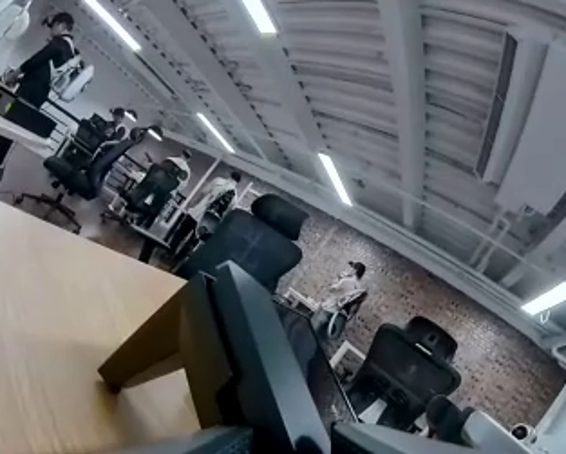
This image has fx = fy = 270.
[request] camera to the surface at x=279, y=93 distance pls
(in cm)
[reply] The surface at x=279, y=93 sits about 343.9 centimeters away.
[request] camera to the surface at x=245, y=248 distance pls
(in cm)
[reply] The surface at x=245, y=248 sits about 128.1 centimeters away.
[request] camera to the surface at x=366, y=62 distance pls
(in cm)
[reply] The surface at x=366, y=62 sits about 249.4 centimeters away.
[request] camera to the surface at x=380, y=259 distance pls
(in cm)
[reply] The surface at x=380, y=259 sits about 409.6 centimeters away.
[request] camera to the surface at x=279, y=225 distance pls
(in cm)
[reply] The surface at x=279, y=225 sits about 132.4 centimeters away.
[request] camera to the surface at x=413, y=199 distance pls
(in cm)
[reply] The surface at x=413, y=199 sits about 328.7 centimeters away.
